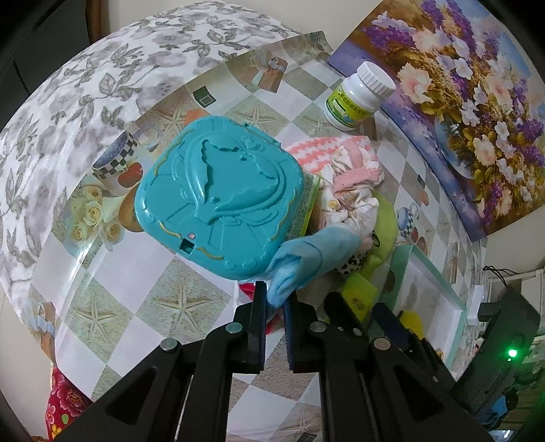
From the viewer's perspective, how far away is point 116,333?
133 mm

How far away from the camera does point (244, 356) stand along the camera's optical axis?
66 mm

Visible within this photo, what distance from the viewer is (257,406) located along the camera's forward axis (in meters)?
0.158

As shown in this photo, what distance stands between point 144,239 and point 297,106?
0.797 ft

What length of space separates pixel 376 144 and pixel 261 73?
20.5 centimetres

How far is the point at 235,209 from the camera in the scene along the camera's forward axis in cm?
9.9

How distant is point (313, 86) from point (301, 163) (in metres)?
0.185

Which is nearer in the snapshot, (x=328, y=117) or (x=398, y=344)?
(x=398, y=344)

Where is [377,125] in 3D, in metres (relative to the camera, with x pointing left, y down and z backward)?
(-0.186, -0.190, -0.297)

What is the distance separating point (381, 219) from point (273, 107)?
18.4 cm

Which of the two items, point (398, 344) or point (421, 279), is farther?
point (421, 279)

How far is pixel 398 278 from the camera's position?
0.700 feet

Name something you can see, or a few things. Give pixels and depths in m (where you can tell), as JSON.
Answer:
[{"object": "light blue cloth", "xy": [312, 253], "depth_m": 0.102}, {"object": "white pill bottle", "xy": [358, 97], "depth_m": 0.195}, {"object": "flower painting", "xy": [477, 85]}, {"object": "teal plastic case", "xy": [218, 201], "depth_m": 0.096}]

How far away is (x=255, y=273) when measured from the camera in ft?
0.330

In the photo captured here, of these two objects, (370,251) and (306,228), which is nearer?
(306,228)

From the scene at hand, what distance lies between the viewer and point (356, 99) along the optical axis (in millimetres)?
199

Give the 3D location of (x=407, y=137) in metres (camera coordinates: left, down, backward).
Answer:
(-0.281, -0.200, -0.331)

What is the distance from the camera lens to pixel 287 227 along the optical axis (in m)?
0.111
